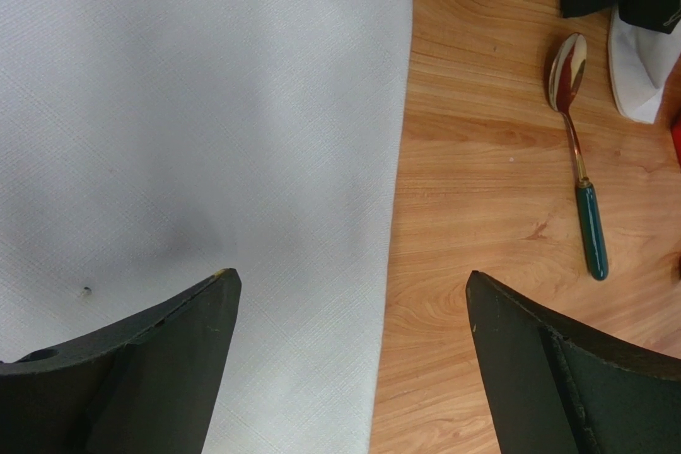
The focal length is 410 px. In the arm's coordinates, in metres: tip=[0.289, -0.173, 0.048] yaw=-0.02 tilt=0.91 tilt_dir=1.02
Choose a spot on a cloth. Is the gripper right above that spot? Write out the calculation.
Cloth: pixel (173, 130)
Where the gripper would land: (304, 264)
Error right in the image ≈ -0.053 m
Error up in the image ≈ 0.055 m
Image right, in the arm's axes = (cos(yaw), sin(yaw)) = (cos(-0.02), sin(-0.02)) = (1.000, -0.020)
Image up, in the arm's axes = (-sin(yaw), cos(yaw)) = (0.020, 1.000)
Move = error right · image right + error up · image up = -0.053 · (1.000, -0.020) + 0.055 · (0.020, 1.000) = (-0.052, 0.056) m
Goal = tip + move = (0.289, -0.173) + (-0.052, 0.056) = (0.237, -0.117) m
Length of the move = √((-0.052)² + 0.056²) = 0.076 m
Lined up (within 0.02 m)? 0.076 ≥ 0.02, so no
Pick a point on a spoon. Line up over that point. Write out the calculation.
Spoon: pixel (571, 57)
Where the gripper would land: (304, 264)
Error right in the image ≈ 0.173 m
Error up in the image ≈ 0.112 m
Image right, in the arm's axes = (cos(yaw), sin(yaw)) = (cos(-0.02), sin(-0.02)) = (1.000, -0.020)
Image up, in the arm's axes = (-sin(yaw), cos(yaw)) = (0.020, 1.000)
Move = error right · image right + error up · image up = 0.173 · (1.000, -0.020) + 0.112 · (0.020, 1.000) = (0.175, 0.109) m
Goal = tip + move = (0.289, -0.173) + (0.175, 0.109) = (0.464, -0.064) m
Length of the move = √(0.175² + 0.109²) = 0.206 m
Already lined up (within 0.02 m)? 0.206 ≥ 0.02, so no
